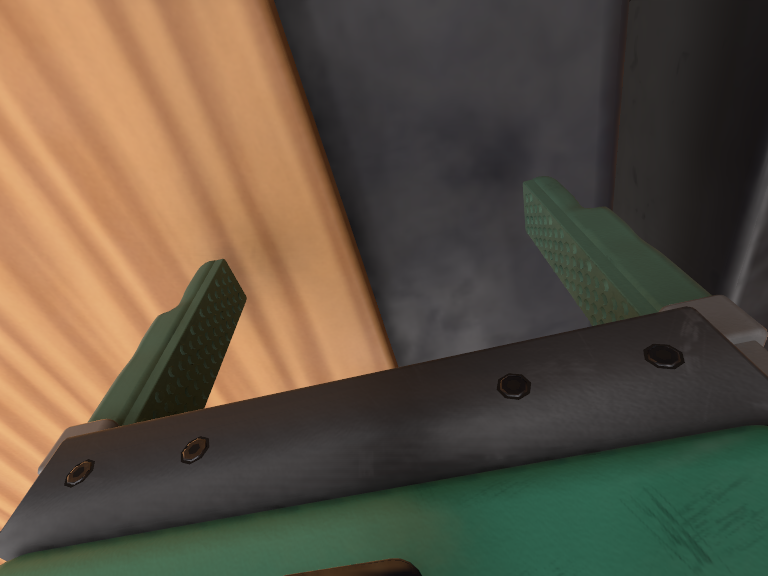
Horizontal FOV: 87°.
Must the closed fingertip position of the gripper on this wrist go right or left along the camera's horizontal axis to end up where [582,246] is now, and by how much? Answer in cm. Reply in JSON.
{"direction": "right", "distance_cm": 5.4}

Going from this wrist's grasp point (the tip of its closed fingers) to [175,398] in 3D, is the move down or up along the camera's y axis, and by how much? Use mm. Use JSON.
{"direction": "down", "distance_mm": 46}

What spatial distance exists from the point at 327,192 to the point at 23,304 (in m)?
0.147

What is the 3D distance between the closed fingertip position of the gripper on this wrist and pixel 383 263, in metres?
0.042

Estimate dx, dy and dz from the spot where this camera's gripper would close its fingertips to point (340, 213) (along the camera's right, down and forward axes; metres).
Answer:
(-0.014, -0.013, 0.011)

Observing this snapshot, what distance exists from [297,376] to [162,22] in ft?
0.515

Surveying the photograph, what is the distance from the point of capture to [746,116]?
20.4 cm

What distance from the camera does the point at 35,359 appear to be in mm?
199

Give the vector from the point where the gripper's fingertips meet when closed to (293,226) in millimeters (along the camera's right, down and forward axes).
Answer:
(-33, -8, 11)

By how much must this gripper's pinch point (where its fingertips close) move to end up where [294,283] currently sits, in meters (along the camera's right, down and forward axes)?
(-0.036, 0.014, 0.027)

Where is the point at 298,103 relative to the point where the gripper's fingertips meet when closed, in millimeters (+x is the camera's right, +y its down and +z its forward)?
(-25, -46, -14)

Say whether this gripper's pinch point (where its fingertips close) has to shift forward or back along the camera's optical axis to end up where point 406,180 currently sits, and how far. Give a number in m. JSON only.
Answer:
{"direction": "forward", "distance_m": 0.019}

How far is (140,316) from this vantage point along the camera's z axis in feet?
0.611

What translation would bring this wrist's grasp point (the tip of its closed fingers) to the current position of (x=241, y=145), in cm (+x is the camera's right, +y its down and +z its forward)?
(-4.7, -3.4, -0.8)

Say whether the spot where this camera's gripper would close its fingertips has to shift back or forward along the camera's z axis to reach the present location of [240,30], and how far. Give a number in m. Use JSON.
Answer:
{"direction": "back", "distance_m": 0.028}

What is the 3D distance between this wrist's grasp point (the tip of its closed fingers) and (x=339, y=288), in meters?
0.038

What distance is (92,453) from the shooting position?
0.228ft

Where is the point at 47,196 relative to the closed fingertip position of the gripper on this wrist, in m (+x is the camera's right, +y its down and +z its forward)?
(-0.122, -0.018, 0.000)

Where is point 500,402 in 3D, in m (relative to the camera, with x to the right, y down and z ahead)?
(0.016, 0.016, 0.057)

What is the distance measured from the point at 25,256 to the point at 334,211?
0.128 meters
